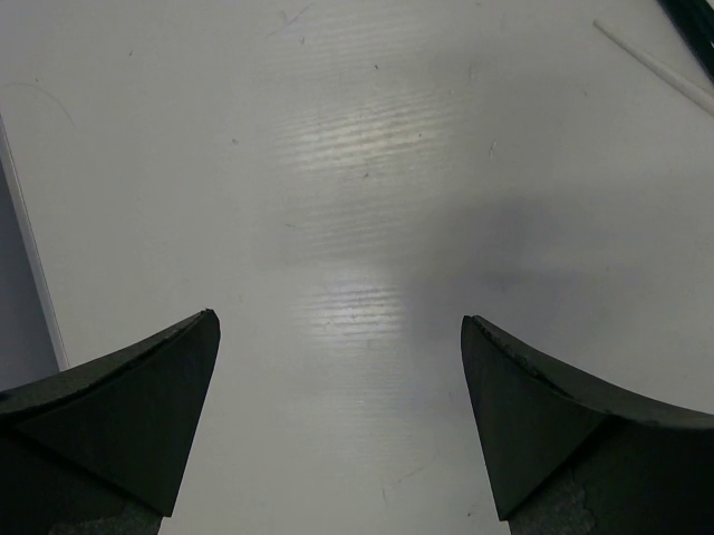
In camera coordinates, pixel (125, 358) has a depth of 3.9 inches.
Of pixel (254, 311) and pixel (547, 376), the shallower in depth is pixel (547, 376).
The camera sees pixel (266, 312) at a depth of 10.5 inches.
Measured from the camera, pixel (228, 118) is 9.7 inches away.
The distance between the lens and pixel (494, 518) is 10.6 inches.
